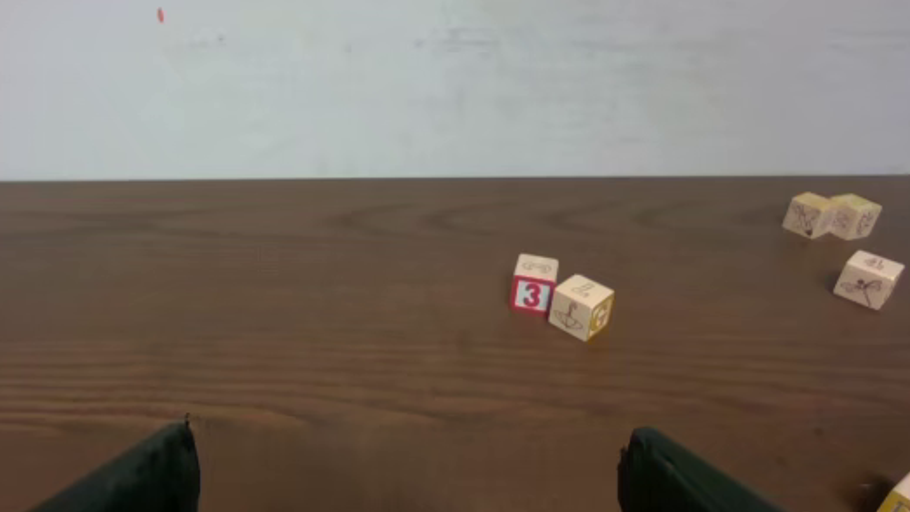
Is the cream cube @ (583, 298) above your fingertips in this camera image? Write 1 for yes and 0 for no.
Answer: 1
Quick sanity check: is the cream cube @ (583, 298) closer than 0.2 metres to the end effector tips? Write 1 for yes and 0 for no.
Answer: 0
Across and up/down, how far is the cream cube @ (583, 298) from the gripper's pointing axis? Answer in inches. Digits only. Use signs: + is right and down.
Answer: [+4.5, +4.6]
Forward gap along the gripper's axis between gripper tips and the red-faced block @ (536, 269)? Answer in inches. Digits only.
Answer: 11.3
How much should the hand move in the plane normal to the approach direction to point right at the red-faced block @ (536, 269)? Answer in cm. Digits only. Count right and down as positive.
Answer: [+9.0, +11.4]
